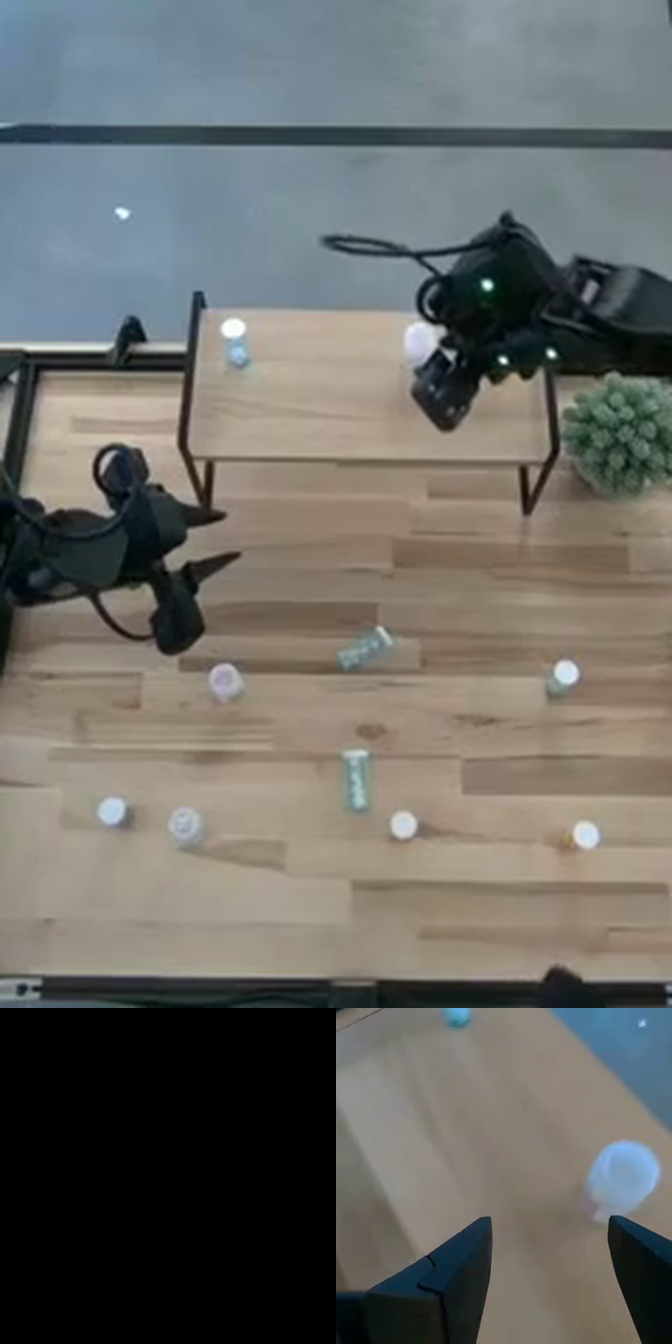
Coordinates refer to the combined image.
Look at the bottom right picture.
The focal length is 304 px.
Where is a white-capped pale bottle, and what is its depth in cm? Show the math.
Location: (622, 1178)
Opposite edges: (605, 1147), (635, 1208)
Apparent size = sqrt((635 - 605)^2 + (1208 - 1147)^2) = 68 px
Physical size ≈ 3.6 cm
Distance = focal length * physical size / apparent size = 304 * 3.6 / 68 = 16.1 cm
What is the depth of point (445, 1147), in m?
0.223
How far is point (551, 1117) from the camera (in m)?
0.231
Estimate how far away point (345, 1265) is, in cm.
33.7
